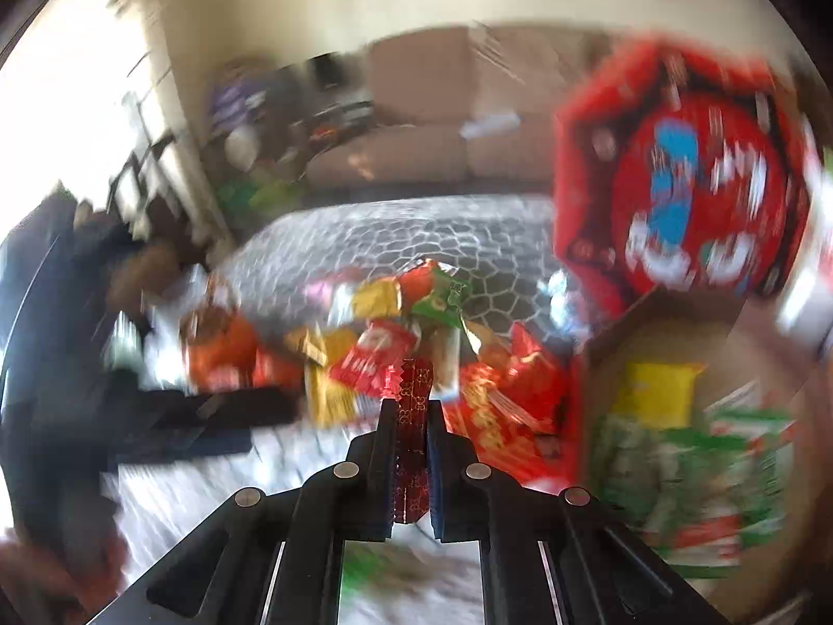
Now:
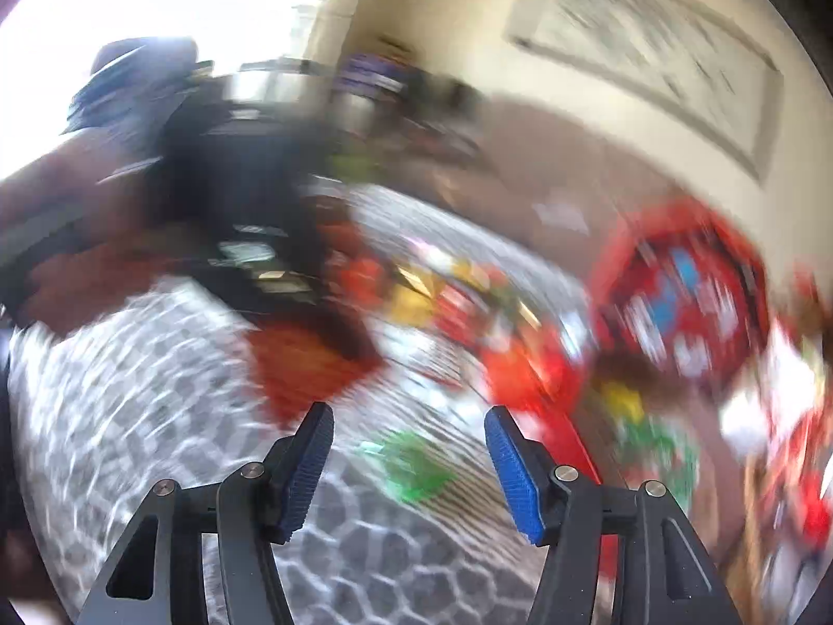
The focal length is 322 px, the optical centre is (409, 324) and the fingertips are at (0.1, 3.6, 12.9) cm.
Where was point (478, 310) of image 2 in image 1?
[409, 347]
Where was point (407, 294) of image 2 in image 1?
[319, 377]
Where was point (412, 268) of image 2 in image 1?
[315, 335]
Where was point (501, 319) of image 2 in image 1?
[448, 340]
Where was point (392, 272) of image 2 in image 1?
[297, 355]
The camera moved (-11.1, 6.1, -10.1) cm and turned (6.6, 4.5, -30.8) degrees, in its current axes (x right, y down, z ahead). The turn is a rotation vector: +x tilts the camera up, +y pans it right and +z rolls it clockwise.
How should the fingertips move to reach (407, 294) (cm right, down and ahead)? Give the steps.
Match in image 1: (319, 377)
Lens distortion: small
With the camera's turn undone = (319, 377) rotated by (-6.6, -4.5, 30.8) degrees = (265, 353)
Shift in x = 265 − 407 = -142 px
Pixels from centre = 265 − 409 = -144 px
Depth = (focal length × move right − pixels from centre × move ahead) / shift = (322 × (-11.1) − (-144) × (-10.1)) / (-142) = (-3574.2 − 1454.4) / (-142) = -5028.6 / (-142) = 35.4 cm
Right of the camera = (x − centre x) × depth / focal length = (407 − 409) × 35.4 / 322 = -0.2 cm
Down from the camera = (y − centre y) × depth / focal length = (294 − 324) × 35.4 / 322 = -3.3 cm
From the fingertips = (right, down, depth) − fingertips = (-0.2, -3.3, 35.4) − (0.1, 3.6, 12.9) = (-0.3, -6.9, 22.5) cm
Is that point where the fingertips would close? no
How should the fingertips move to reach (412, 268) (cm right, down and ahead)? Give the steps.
Match in image 1: (315, 335)
Lens distortion: small
With the camera's turn undone = (315, 335) rotated by (-6.6, -4.5, 30.8) degrees = (286, 313)
Shift in x = 286 − 412 = -126 px
Pixels from centre = 286 − 409 = -123 px
Depth = (focal length × move right − pixels from centre × move ahead) / shift = (322 × (-11.1) − (-123) × (-10.1)) / (-126) = (-3574.2 − 1242.3) / (-126) = -4816.5 / (-126) = 38.2 cm
Right of the camera ≈ 0.4 cm
Down from the camera ≈ -6.8 cm
From the fingertips = (right, down, depth) − fingertips = (0.4, -6.8, 38.2) − (0.1, 3.6, 12.9) = (0.3, -10.4, 25.3) cm
Is that point where the fingertips would close? no
